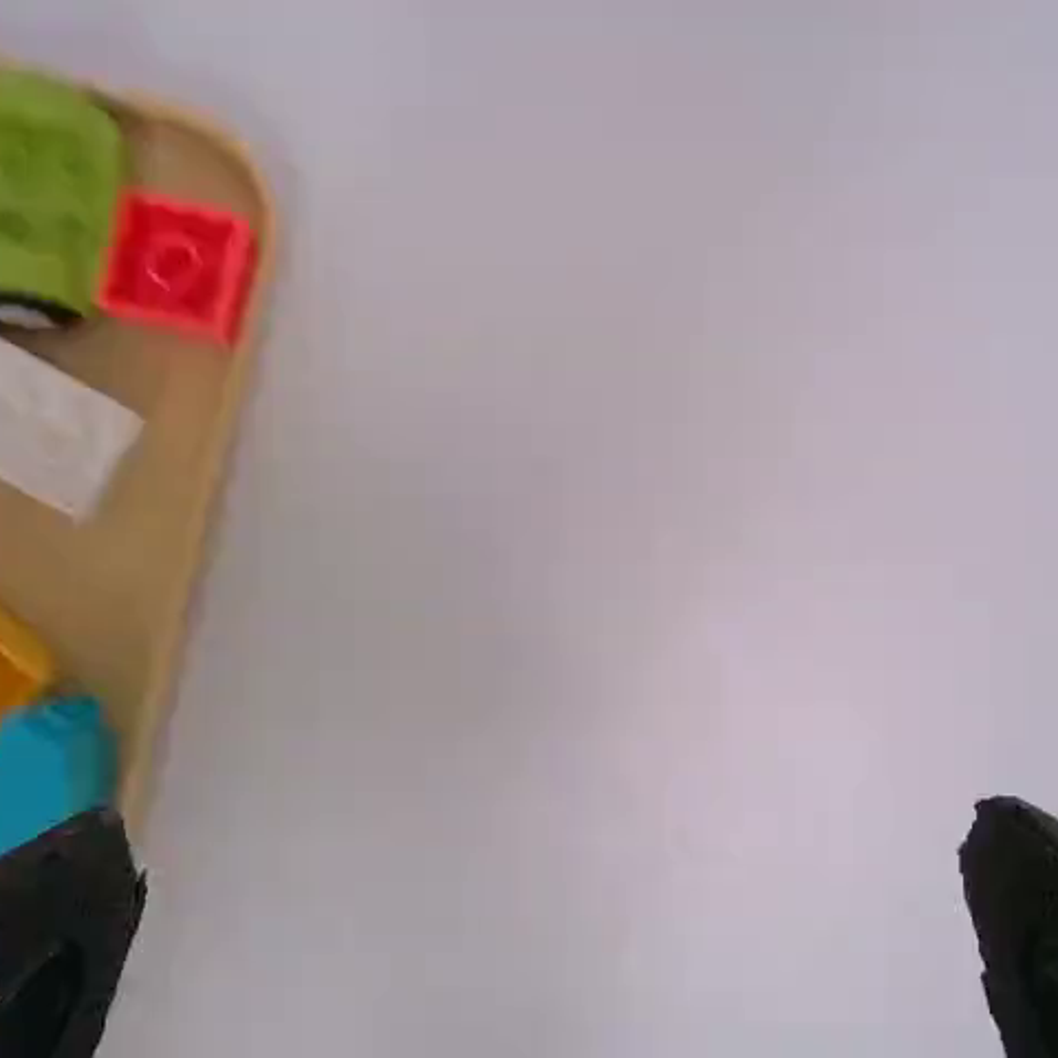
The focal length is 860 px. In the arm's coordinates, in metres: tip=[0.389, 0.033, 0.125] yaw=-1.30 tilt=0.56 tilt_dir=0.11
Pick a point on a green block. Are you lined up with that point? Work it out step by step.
Green block: at (20, 188)
Spot straight below the gripper: (498, 709)
Error right in the picture ≈ -0.124 m
Error up in the picture ≈ 0.136 m
Picture right, in the arm's axes = (cos(yaw), sin(yaw)) = (cos(-1.30), sin(-1.30)) = (0.267, -0.964)
Picture up, in the arm's axes = (-sin(yaw), cos(yaw)) = (0.964, 0.267)
Move = error right × picture right + error up × picture up = -0.124 × (0.267, -0.964) + 0.136 × (0.964, 0.267) = (0.098, 0.156) m
Goal = tip + move = (0.389, 0.033) + (0.098, 0.156) = (0.487, 0.189) m
Length of the move = √(0.098² + 0.156²) = 0.184 m
Lined up (within 0.02 m)? 0.184 ≥ 0.02, so no
